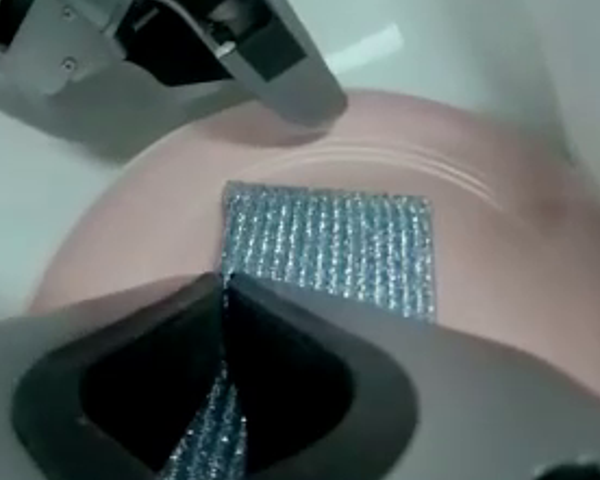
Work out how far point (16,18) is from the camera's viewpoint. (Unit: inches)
Roughly 3.0 inches.
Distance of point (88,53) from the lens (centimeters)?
Roughly 9.1 centimeters.
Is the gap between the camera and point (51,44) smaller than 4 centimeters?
Nope.
